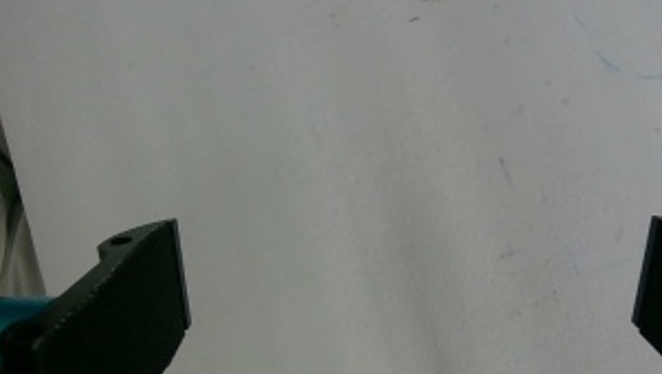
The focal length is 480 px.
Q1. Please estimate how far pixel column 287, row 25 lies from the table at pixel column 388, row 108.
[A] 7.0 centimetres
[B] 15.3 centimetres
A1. A

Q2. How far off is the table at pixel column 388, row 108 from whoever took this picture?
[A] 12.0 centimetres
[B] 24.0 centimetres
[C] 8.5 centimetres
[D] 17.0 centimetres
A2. B

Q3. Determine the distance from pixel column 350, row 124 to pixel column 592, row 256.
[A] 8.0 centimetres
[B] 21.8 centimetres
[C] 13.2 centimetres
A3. C

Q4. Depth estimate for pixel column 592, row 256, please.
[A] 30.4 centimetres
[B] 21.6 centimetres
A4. B

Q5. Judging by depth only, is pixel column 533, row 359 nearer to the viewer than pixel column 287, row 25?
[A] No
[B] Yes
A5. B

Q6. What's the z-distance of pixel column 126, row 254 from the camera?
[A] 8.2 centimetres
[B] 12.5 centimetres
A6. A

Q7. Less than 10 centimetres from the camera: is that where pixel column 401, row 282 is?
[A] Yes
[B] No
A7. B

